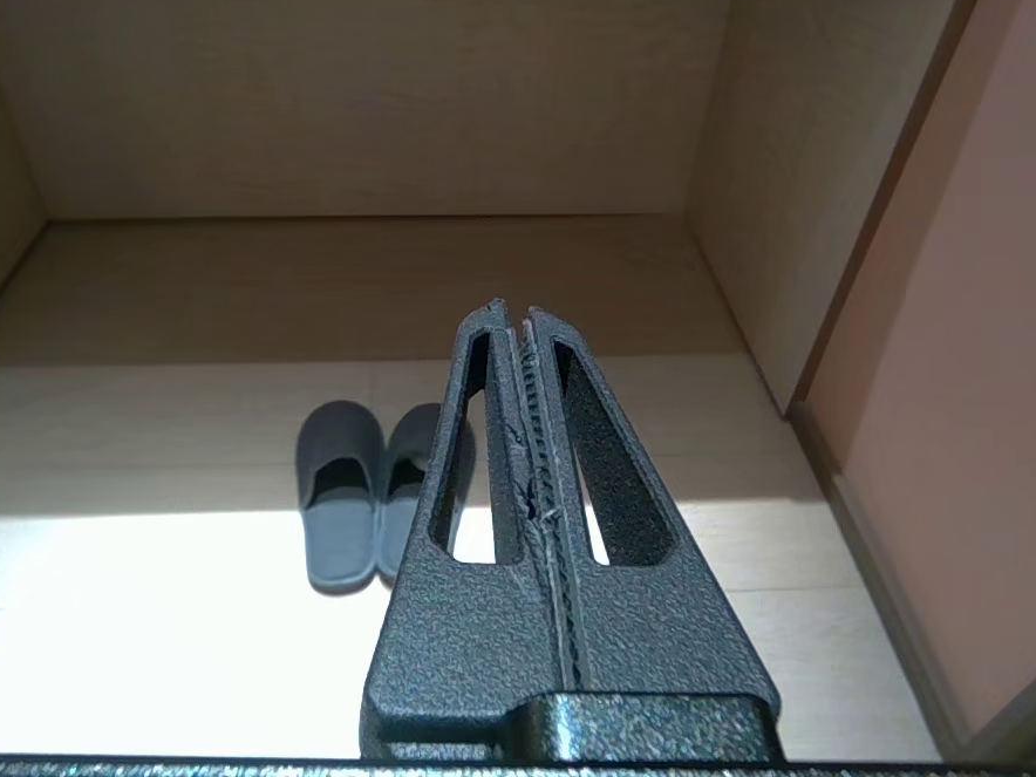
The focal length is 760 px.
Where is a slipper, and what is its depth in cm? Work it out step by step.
Position in the image: (339, 447)
Edges: (299, 496), (372, 496)
Size in pixels = 372 − 299 = 73 px
Physical size ≈ 8.5 cm
Distance = focal length × physical size ÷ size in pixels = 760 × 8.5 ÷ 73 = 88.5 cm
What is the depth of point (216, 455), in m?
0.964
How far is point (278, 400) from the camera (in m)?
1.036
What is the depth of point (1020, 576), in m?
0.619
